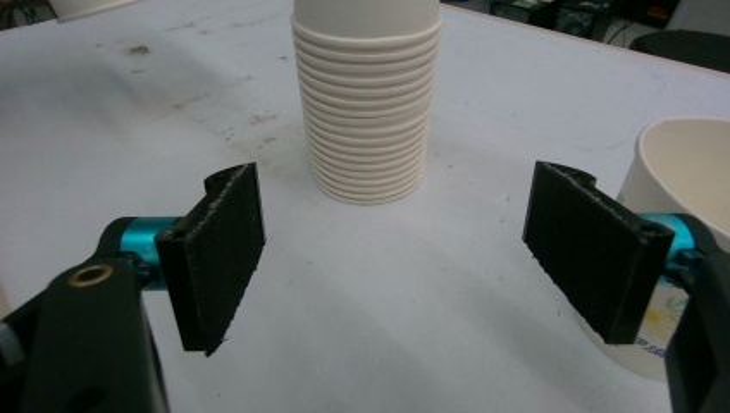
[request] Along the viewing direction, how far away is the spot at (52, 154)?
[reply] about 25.6 cm
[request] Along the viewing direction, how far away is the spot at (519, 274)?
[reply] about 18.2 cm
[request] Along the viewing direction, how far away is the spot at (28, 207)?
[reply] about 21.8 cm
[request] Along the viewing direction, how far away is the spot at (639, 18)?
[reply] about 227.1 cm
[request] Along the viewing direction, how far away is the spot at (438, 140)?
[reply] about 26.6 cm
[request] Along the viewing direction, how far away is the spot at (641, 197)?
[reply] about 11.9 cm
